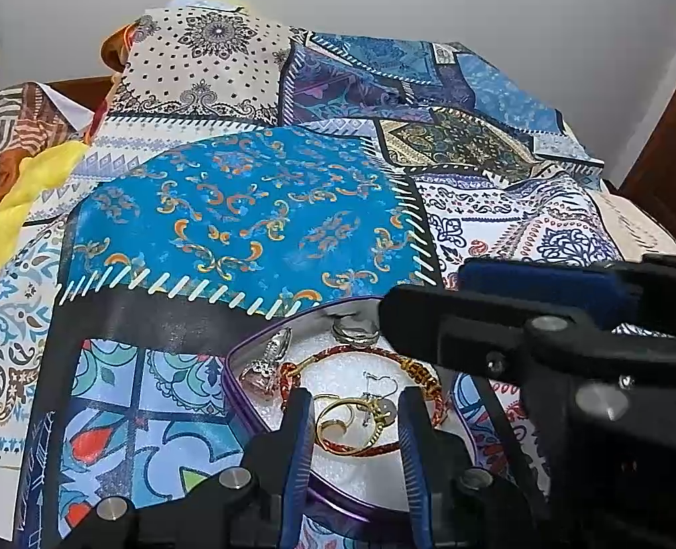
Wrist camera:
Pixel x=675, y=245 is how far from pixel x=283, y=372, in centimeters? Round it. Approximately 43cm
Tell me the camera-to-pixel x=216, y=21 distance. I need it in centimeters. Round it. Approximately 47cm
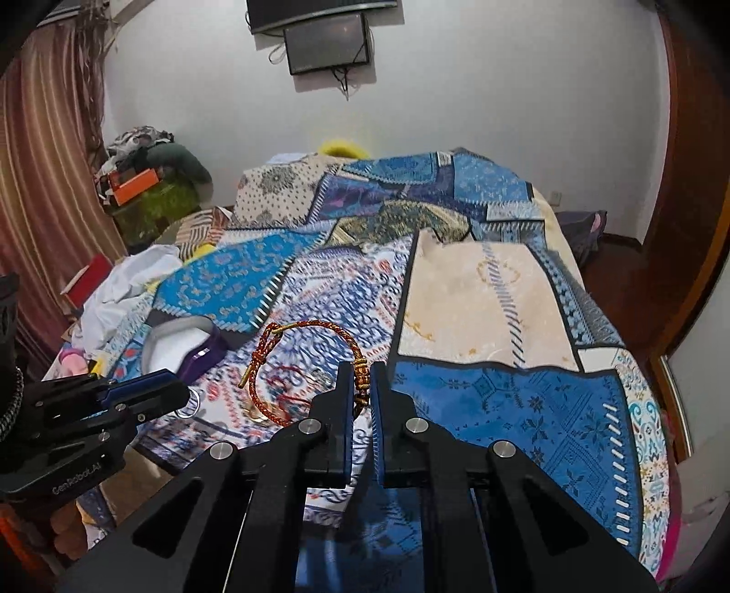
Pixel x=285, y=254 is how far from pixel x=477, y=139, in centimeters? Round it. Approximately 130cm
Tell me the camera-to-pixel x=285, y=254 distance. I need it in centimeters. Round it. Approximately 41cm
